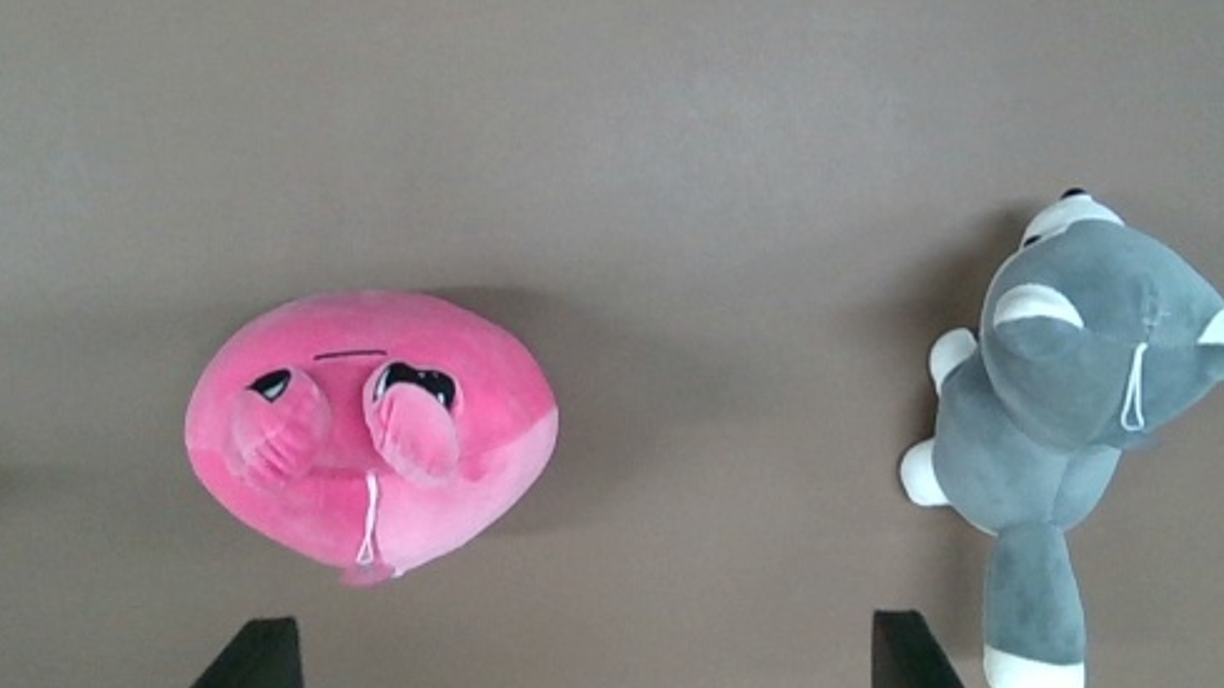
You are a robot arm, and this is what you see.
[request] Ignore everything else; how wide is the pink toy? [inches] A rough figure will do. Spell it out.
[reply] six inches
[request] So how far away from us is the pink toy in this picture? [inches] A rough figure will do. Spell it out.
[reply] seventeen inches
